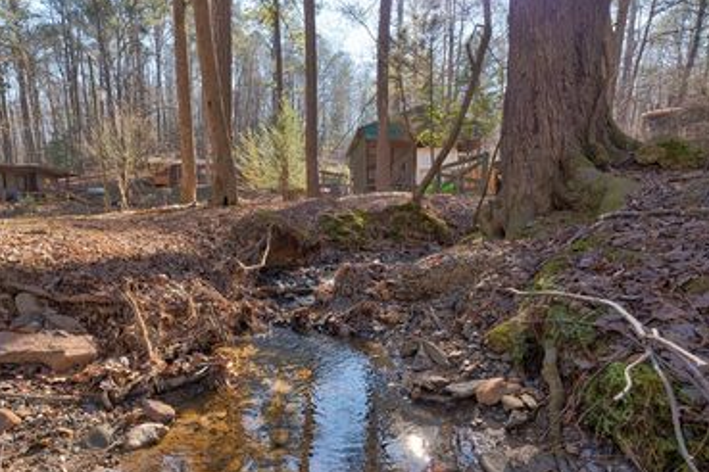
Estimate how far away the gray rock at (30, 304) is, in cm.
439.1
